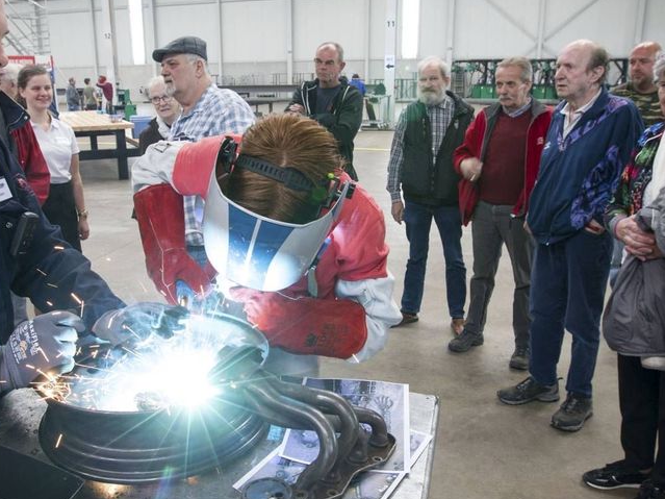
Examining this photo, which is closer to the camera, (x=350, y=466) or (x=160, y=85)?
(x=350, y=466)

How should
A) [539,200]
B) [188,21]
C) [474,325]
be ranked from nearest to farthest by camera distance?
[539,200] < [474,325] < [188,21]

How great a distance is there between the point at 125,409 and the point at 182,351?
226 millimetres

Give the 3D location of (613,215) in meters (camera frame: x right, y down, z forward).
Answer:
(1.08, -0.13, 2.42)

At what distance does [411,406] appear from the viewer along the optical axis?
1.41 meters

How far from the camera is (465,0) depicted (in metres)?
16.1

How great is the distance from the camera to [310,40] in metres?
17.6

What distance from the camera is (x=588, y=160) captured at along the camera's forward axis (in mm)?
2659

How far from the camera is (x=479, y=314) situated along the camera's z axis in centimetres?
379

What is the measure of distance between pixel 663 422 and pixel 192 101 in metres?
2.54

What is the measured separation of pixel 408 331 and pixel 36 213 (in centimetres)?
286

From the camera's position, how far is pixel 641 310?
83.7 inches

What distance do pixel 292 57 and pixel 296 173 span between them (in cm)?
1755

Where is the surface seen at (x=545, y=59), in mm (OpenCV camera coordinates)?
(4850, -4341, 14189)

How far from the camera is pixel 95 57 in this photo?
19.3 meters

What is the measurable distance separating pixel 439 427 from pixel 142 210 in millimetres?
1895

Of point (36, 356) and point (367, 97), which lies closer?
point (36, 356)

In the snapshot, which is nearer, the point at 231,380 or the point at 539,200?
the point at 231,380

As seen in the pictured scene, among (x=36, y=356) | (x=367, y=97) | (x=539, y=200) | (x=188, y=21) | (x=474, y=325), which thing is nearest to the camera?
(x=36, y=356)

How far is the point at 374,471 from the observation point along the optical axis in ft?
3.77

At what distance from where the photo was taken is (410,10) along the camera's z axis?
54.5ft

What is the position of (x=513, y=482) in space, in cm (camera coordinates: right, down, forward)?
(74, 96, 253)

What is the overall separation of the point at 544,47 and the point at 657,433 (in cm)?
1545
